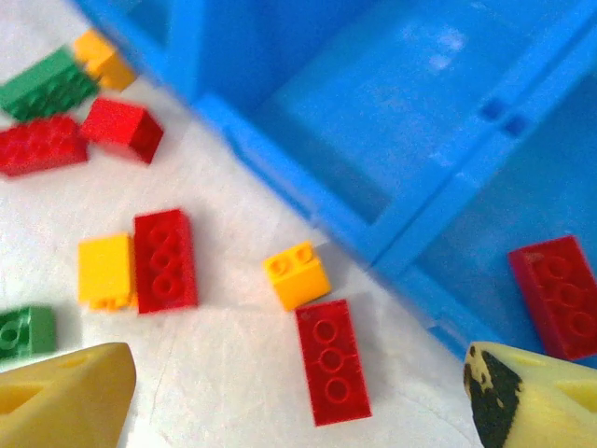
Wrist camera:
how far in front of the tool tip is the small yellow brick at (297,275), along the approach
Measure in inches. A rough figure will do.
4 in
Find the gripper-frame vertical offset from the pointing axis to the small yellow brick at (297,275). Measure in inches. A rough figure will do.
2 in down
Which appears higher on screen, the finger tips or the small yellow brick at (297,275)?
the small yellow brick at (297,275)
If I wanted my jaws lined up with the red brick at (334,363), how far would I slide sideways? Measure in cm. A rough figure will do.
2 cm to the right
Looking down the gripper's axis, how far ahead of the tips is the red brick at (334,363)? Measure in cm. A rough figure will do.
8 cm
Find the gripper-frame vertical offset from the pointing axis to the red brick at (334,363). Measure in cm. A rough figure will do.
9 cm down
